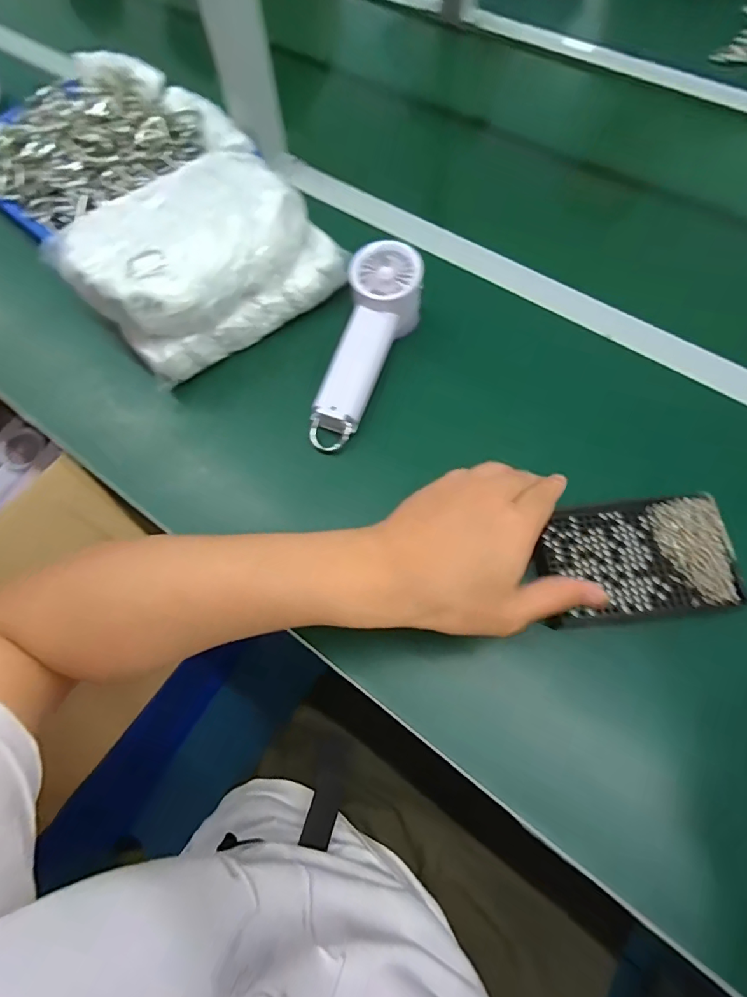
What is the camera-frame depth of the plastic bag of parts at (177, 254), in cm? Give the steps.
Edge pixels: (103, 316), (300, 195)
Real size across the view ≈ 22.2 cm
Size in pixels = sqrt((300 - 103)^2 + (316 - 195)^2) = 231 px
Focal length ≈ 470 px
Distance = focal length * real size / size in pixels = 470 * 22.2 / 231 = 45.2 cm
